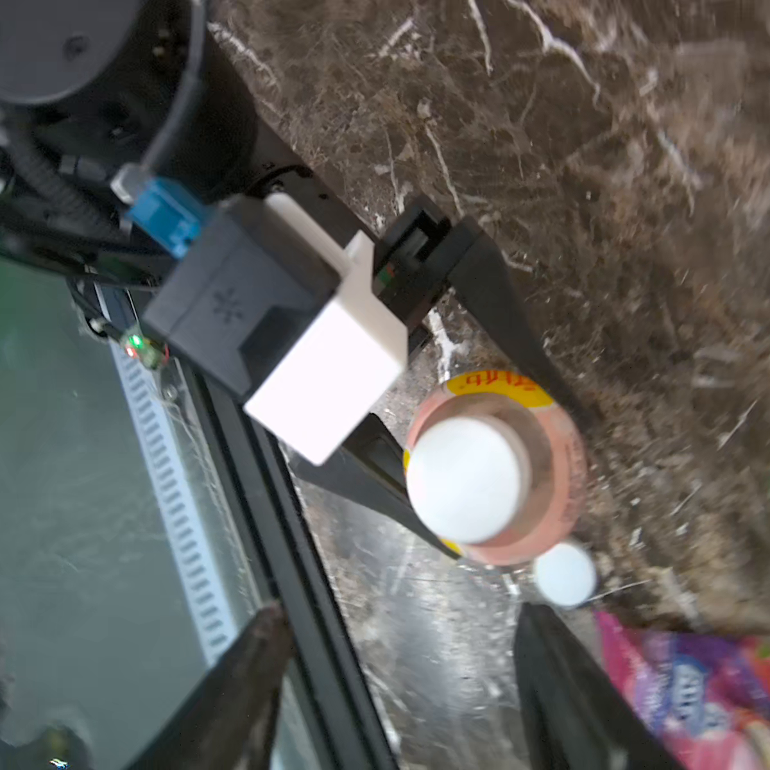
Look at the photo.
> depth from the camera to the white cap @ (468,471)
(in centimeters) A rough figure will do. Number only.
10
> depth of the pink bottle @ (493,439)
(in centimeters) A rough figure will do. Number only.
10
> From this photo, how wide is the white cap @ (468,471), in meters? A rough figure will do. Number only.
0.03
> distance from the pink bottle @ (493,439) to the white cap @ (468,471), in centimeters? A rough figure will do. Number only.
1
